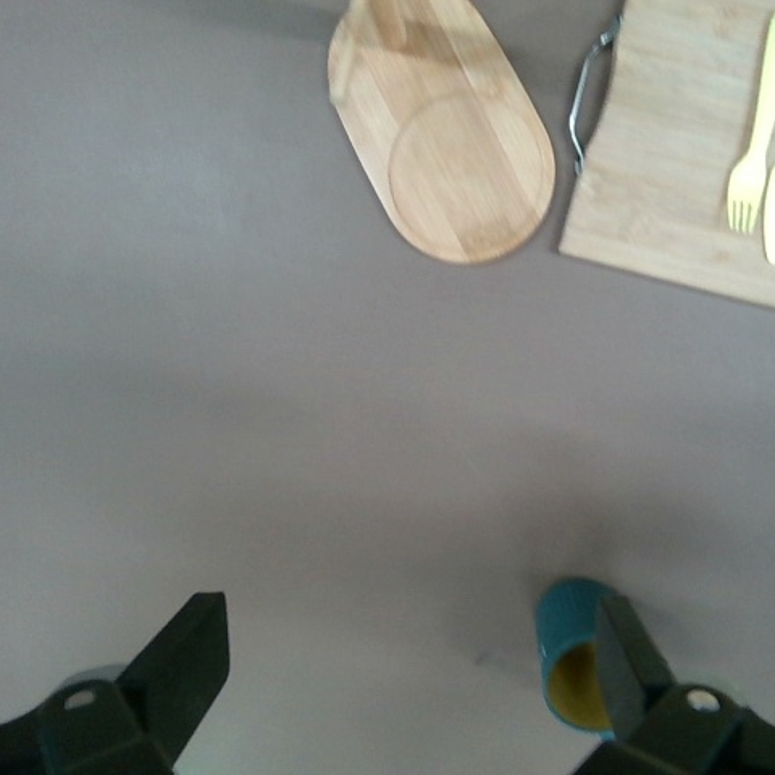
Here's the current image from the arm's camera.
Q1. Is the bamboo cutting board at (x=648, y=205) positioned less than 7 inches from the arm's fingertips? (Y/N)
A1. N

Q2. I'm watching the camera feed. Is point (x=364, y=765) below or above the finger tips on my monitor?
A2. below

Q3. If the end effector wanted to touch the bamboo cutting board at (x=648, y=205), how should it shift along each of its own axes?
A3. 6.3 inches right, 7.0 inches up and 13.0 inches forward

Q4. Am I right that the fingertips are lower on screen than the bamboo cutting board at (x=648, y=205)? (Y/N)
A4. Y

